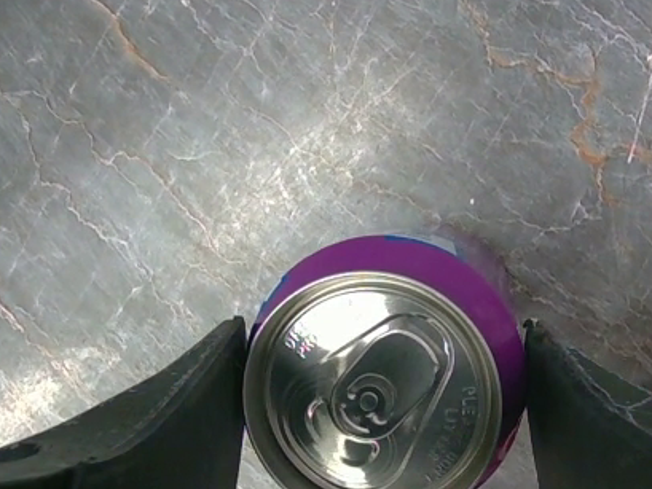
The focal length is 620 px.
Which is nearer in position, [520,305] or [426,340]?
[426,340]

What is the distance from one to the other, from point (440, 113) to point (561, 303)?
0.083 meters

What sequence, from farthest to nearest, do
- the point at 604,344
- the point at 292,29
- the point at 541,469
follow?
the point at 292,29, the point at 604,344, the point at 541,469

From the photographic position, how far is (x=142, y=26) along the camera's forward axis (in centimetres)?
25.8

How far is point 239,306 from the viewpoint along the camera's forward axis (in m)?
0.254

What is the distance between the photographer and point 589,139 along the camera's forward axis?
21.5cm

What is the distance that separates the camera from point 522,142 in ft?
0.725

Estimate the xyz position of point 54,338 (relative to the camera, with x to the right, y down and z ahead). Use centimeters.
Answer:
(-11.5, 4.1, 27.8)

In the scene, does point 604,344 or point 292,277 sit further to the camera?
point 604,344

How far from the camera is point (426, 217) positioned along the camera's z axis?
23.2cm

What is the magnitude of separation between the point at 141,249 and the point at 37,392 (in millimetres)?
82

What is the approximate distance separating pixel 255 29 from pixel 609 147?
0.139m

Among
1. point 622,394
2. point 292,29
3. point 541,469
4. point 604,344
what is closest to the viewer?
point 622,394

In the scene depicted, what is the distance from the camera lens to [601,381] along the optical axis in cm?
9.9

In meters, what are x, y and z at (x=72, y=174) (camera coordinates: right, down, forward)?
(-0.104, -0.029, 0.271)

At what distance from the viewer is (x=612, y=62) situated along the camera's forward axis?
8.30 inches

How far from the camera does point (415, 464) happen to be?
0.125 m

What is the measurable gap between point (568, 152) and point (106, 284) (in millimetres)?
192

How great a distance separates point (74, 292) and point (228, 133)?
0.096 meters

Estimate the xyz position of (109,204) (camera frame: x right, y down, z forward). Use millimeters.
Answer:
(-88, -16, 267)

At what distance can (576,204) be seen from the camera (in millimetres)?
217

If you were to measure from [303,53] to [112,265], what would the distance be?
0.384 feet

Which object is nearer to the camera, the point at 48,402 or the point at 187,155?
the point at 187,155
